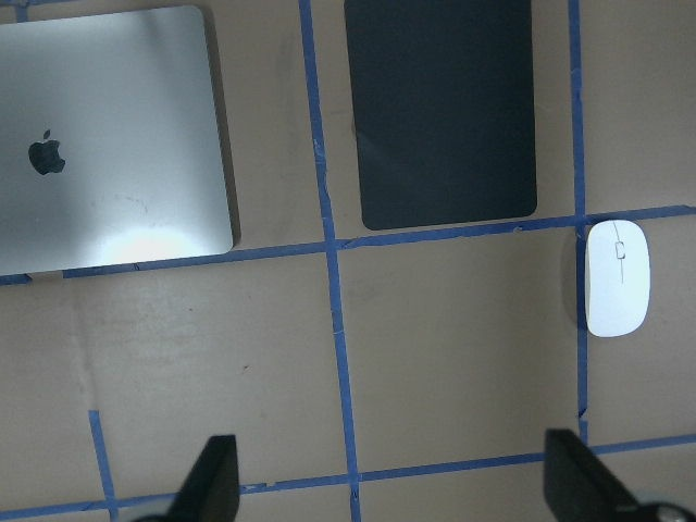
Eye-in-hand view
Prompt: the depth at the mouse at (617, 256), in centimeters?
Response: 48.0 centimeters

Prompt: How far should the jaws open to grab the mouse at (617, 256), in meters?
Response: 0.065 meters

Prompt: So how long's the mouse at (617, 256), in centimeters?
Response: 11.4 centimeters

